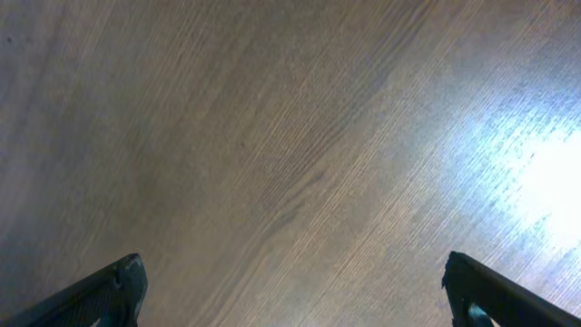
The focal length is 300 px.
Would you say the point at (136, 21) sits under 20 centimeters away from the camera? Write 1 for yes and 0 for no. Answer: 0
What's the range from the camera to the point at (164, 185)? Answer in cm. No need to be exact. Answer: ~32 centimeters
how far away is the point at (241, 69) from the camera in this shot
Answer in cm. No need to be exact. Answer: ~29 centimeters
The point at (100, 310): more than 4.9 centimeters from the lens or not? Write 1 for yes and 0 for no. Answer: 1
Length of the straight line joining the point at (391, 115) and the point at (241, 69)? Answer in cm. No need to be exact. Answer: ~15 centimeters
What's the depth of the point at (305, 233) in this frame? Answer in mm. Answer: ~306 millimeters
